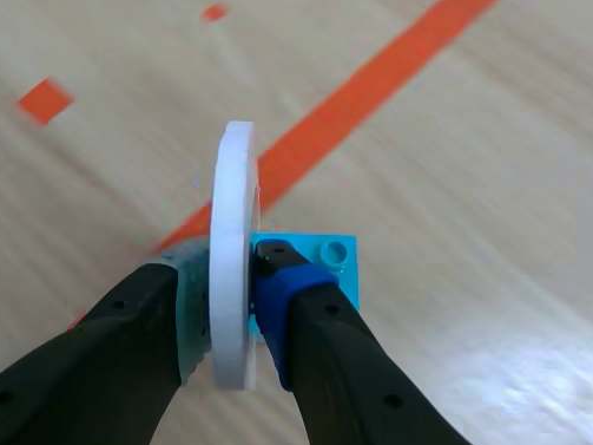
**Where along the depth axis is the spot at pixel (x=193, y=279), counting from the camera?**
~11.1 cm

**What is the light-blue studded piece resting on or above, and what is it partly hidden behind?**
It is above the pale tabletop, partly hidden behind the gripper's finger.

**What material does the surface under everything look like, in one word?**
Wood

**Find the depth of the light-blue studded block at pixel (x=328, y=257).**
~13.3 cm

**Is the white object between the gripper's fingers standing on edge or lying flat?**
It is standing upright on its edge.

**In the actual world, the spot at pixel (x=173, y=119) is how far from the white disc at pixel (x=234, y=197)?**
~12.8 cm

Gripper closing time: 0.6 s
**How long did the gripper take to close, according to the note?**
The gripper took 0.6 s to close.

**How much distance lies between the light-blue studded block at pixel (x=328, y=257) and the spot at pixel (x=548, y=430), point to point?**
~11.3 cm

